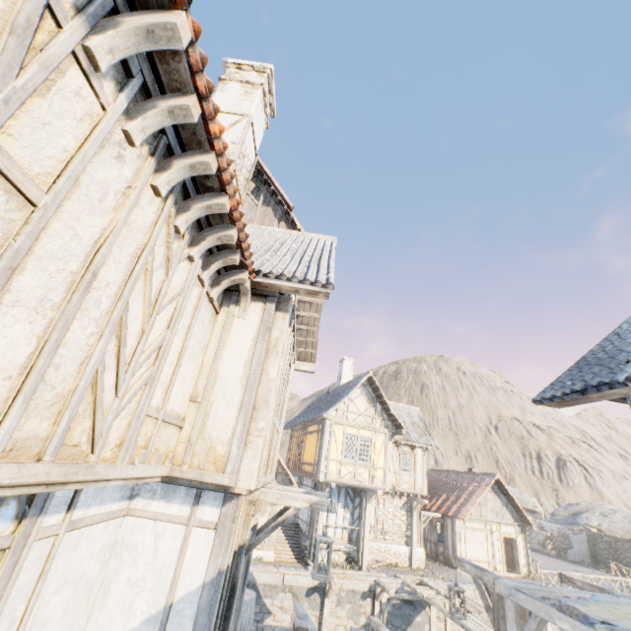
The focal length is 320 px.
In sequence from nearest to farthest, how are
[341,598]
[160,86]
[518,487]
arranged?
[160,86], [341,598], [518,487]

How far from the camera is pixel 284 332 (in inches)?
206

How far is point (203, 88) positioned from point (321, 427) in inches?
680

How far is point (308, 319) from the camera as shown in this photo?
9.11 m

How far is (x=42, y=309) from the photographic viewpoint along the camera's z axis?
6.35 ft

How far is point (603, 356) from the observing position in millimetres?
4973

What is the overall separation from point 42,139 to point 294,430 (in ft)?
77.3

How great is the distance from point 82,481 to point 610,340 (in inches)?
305

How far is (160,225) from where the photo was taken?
303 cm

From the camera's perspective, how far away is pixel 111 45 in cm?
200

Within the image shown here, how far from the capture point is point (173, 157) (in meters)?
2.98

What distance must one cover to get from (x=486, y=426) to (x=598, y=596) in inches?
3214

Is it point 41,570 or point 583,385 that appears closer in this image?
point 41,570

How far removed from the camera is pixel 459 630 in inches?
616

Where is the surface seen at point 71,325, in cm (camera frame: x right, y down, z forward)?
(-169, 7, 218)

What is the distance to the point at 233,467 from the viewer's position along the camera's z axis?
13.9 ft

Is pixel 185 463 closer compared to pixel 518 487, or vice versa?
pixel 185 463

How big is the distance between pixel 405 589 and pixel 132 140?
2057 cm

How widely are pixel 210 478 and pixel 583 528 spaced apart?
45.2 m

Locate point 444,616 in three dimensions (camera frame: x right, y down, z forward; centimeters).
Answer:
(638, 1495, 1566)

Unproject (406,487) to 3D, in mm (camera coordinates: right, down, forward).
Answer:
(5975, 11273, 20672)

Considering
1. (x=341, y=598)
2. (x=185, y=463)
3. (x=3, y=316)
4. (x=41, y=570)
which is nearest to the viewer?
(x=3, y=316)

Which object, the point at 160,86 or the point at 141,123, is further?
the point at 160,86
